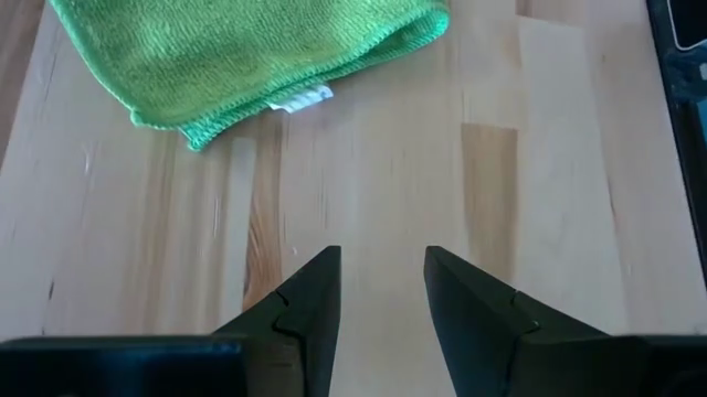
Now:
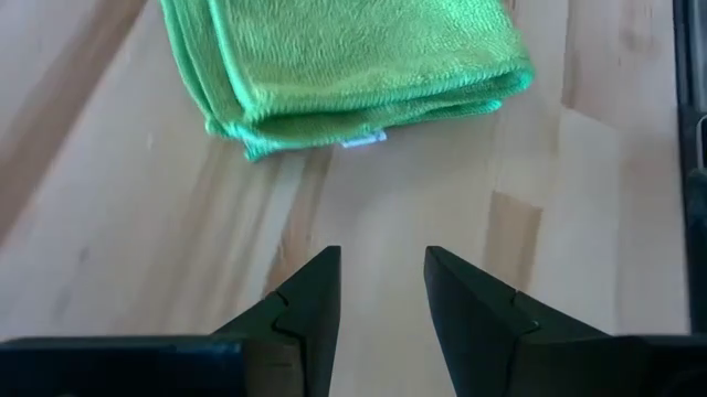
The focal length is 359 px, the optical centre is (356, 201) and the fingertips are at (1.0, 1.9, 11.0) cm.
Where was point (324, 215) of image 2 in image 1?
[288, 190]
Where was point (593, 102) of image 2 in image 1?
[550, 3]
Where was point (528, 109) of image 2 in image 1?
[481, 25]
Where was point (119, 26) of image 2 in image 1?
[20, 46]
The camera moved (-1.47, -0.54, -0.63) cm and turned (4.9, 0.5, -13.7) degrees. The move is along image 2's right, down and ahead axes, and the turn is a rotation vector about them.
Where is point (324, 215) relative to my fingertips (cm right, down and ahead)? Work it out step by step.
Same point in image 1: (288, 190)
Lens distortion: small
With the camera's turn undone = (288, 190) rotated by (-4.9, -0.5, 13.7) degrees = (286, 204)
Shift in x = 286 - 324 = -38 px
Pixels from centre = 286 - 356 = -70 px
Depth = (focal length * move right - pixels from centre * move ahead) / shift = (359 * (-1.47) - (-70) * (-0.63)) / (-38) = (-527.73 - 44.1) / (-38) = -571.83 / (-38) = 15.0 cm
Right of the camera = (x - centre x) * depth / focal length = (324 - 356) * 15.0 / 359 = -1.3 cm
Down from the camera = (y - centre y) * depth / focal length = (215 - 201) * 15.0 / 359 = 0.6 cm
From the fingertips = (right, down, depth) - fingertips = (-1.3, 0.6, 15.0) - (1.0, 1.9, 11.0) = (-2.3, -1.3, 4.0) cm
Between the fingers? no
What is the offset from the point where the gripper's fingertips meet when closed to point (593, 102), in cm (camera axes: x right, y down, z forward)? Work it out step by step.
Same point in image 1: (550, 3)
Lens distortion: small
With the camera's turn undone = (550, 3) rotated by (-4.9, -0.5, 13.7) degrees = (575, 90)
Shift in x = 575 - 593 = -18 px
Pixels from centre = 575 - 356 = 219 px
Depth = (focal length * move right - pixels from centre * move ahead) / shift = (359 * (-1.47) - 219 * (-0.63)) / (-18) = (-527.73 - (-137.97)) / (-18) = -389.76 / (-18) = 21.7 cm
Right of the camera ~ 14.5 cm
Down from the camera ~ -6.1 cm
From the fingertips = (right, down, depth) - fingertips = (14.5, -6.1, 21.7) - (1.0, 1.9, 11.0) = (13.5, -8.0, 10.7) cm
Between the fingers? no
